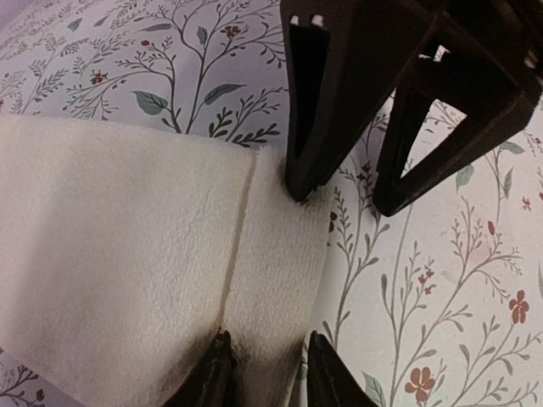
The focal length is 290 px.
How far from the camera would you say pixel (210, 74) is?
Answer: 0.171 m
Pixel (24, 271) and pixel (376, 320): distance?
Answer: 0.159 m
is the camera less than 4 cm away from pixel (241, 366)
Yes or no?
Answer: no
